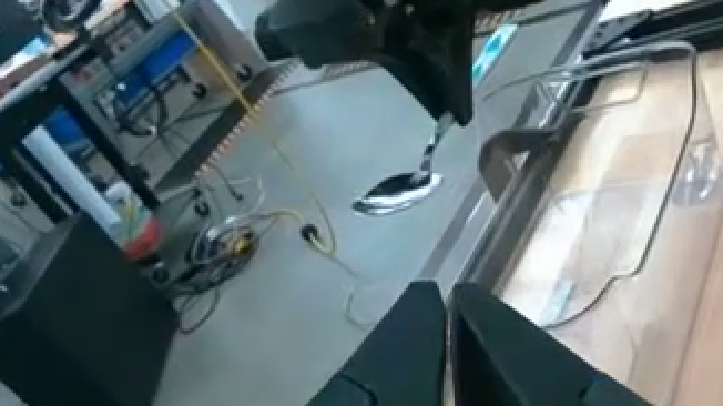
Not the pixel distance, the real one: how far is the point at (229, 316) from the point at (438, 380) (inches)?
Just about 105.8 inches.
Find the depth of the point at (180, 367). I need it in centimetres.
It's about 257.9 centimetres away.
